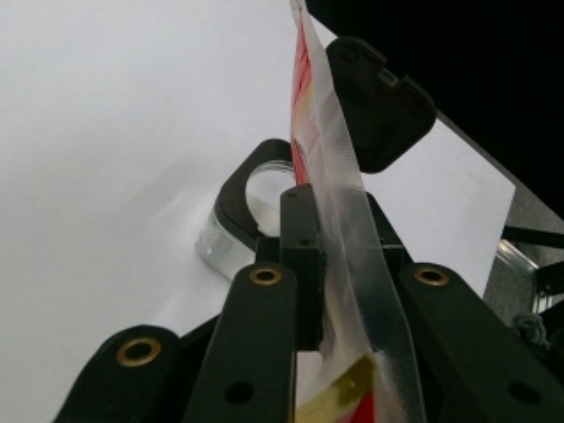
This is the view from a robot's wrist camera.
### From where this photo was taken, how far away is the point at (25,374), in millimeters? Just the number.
220

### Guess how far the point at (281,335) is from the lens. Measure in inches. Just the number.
2.4

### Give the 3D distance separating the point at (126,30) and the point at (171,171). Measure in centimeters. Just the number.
14.8

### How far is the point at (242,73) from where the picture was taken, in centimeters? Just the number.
37.8

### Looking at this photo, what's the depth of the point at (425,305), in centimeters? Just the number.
6.8

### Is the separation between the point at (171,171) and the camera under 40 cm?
yes

